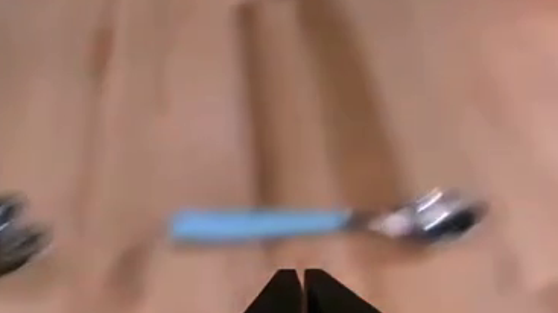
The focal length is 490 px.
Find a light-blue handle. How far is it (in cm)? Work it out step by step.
Pixel: (201, 227)
Edge pixels: (170, 227), (347, 223)
Size in pixels = √((347 − 170)² + (227 − 223)²) = 177 px
Real size ≈ 9.0 cm
Distance = focal length × real size ÷ size in pixels = 490 × 9.0 ÷ 177 = 24.9 cm
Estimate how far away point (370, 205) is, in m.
0.265
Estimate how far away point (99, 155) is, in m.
0.286
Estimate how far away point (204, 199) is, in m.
0.268
